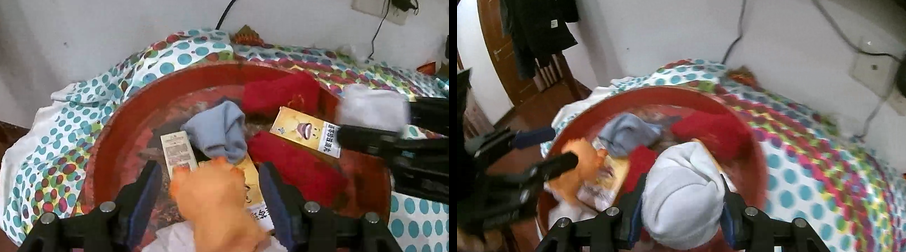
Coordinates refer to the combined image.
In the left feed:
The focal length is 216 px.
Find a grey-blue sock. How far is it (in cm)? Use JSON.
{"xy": [222, 132], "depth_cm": 18.1}
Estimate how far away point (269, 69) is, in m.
0.309
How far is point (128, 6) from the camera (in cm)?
43.4
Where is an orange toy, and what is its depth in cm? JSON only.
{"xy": [218, 210], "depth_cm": 12.4}
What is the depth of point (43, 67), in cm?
58.5
